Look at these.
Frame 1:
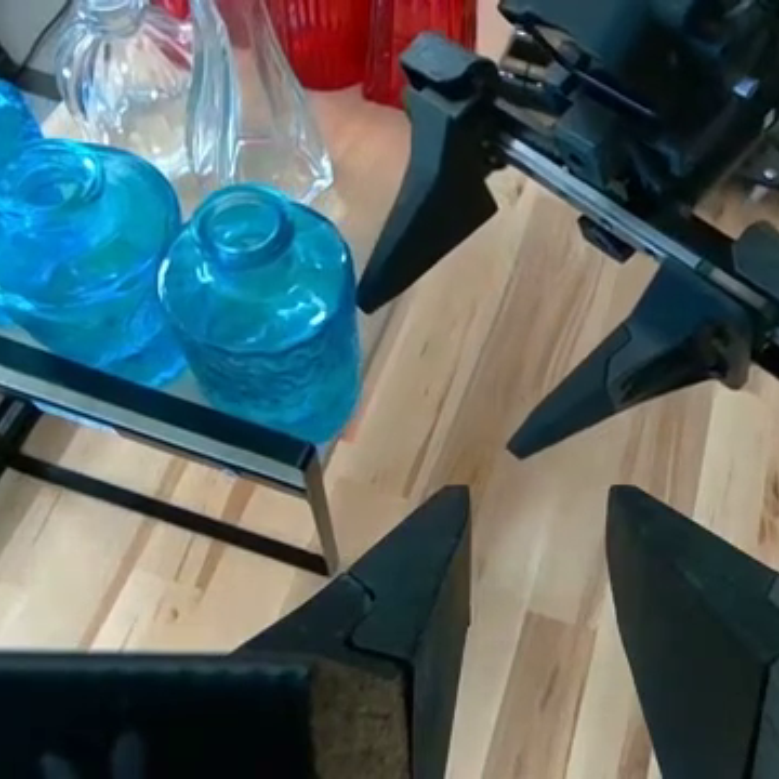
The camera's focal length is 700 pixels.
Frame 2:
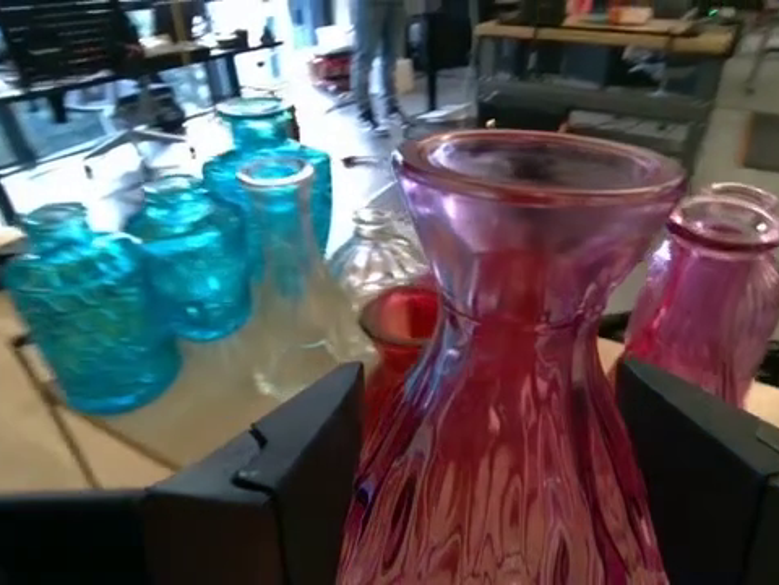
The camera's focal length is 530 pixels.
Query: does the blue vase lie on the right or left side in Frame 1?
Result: Left
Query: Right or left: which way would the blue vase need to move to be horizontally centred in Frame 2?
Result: Right
